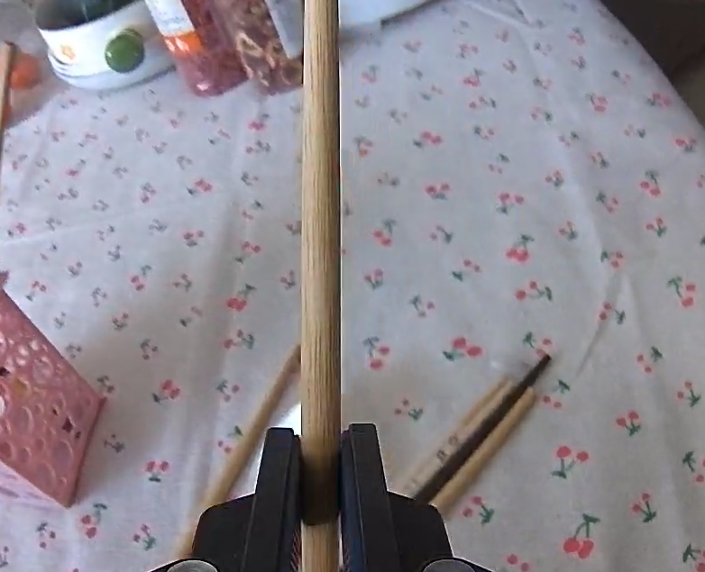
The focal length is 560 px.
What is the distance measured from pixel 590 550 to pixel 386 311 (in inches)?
6.12

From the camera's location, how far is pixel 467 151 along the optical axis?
39.0 centimetres

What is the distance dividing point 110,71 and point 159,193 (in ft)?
0.486

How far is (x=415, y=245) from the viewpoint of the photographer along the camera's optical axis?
35.5 centimetres

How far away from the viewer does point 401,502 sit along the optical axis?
98 millimetres

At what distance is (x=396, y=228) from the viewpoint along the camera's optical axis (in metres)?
0.366

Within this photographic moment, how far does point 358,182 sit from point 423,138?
52 millimetres

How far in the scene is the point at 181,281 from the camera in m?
0.381

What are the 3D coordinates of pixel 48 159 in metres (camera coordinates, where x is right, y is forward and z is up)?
(-0.249, 0.498, 0.103)

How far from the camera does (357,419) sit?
0.980 feet

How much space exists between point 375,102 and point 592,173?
160 millimetres

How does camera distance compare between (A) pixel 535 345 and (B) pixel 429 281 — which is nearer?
(A) pixel 535 345

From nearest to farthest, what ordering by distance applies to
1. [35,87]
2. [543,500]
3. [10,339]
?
[543,500]
[10,339]
[35,87]

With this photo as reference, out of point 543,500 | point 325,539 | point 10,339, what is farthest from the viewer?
point 10,339

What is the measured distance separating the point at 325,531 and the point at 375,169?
306 millimetres

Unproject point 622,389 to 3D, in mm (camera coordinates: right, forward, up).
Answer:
(118, 271, -46)

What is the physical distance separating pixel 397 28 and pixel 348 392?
31.4 centimetres

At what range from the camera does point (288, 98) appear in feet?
1.536

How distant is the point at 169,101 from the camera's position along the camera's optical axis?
505 mm

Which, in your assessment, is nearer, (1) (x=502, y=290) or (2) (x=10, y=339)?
(2) (x=10, y=339)

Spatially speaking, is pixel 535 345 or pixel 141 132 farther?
pixel 141 132

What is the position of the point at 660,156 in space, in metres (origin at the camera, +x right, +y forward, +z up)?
(0.178, 0.349, 0.073)

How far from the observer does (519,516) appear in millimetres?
250
